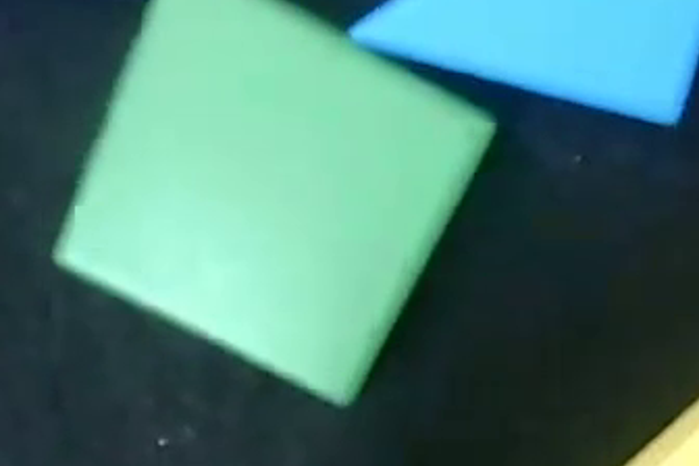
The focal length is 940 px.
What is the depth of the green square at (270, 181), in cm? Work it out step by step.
Physical size: about 3.4 cm
Endpoints: (112, 102), (425, 258)
Apparent size = sqrt((425 - 112)^2 + (258 - 102)^2) = 350 px
Depth = focal length * physical size / apparent size = 940 * 3.4 / 350 = 9.1 cm
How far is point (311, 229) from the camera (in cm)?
9.6
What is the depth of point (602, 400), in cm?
11.1
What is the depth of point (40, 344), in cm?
11.0
